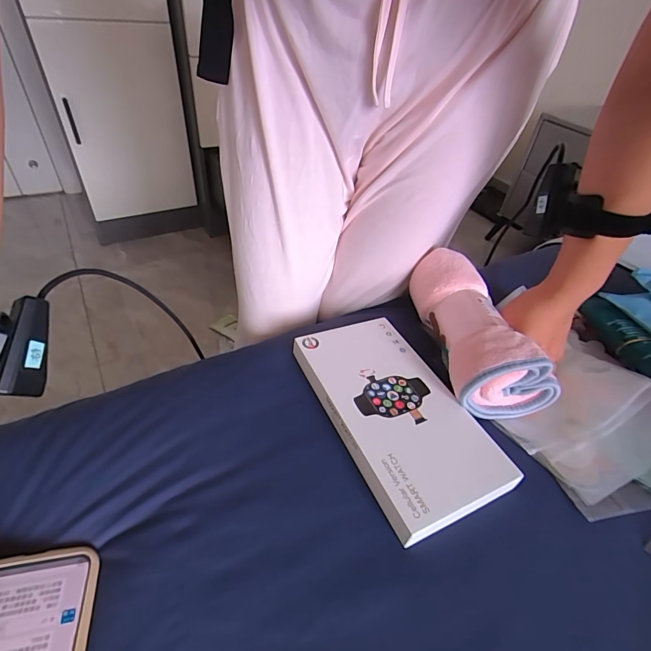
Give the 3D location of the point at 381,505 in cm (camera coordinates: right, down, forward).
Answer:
(4.3, 13.9, 29.7)

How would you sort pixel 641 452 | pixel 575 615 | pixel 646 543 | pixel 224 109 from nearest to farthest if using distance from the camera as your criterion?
pixel 575 615, pixel 646 543, pixel 641 452, pixel 224 109

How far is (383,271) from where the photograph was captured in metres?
0.464

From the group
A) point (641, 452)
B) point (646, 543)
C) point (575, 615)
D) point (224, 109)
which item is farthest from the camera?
point (224, 109)

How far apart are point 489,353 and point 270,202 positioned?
0.860ft

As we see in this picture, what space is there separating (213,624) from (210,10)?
1.618 ft

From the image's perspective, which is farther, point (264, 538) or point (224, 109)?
point (224, 109)

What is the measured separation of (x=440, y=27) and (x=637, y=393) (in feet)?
1.228

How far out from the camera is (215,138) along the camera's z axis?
42.48 inches

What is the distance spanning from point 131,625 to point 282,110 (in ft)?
1.387

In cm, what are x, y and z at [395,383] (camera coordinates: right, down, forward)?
(6.7, 5.6, 36.9)

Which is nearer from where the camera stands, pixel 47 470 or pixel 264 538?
pixel 264 538

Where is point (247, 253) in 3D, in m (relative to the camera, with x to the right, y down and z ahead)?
(-0.088, -0.081, 0.435)

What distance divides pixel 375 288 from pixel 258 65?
26.0 centimetres

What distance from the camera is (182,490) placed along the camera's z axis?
295mm

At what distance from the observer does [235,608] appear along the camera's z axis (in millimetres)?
241

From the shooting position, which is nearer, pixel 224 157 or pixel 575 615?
pixel 575 615

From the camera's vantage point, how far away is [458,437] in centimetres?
34.4

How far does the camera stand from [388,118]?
382 mm

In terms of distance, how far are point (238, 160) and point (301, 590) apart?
0.389 meters

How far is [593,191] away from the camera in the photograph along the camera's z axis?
308 millimetres

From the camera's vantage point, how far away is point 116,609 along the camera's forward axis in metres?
0.239

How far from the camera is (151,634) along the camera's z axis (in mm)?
230
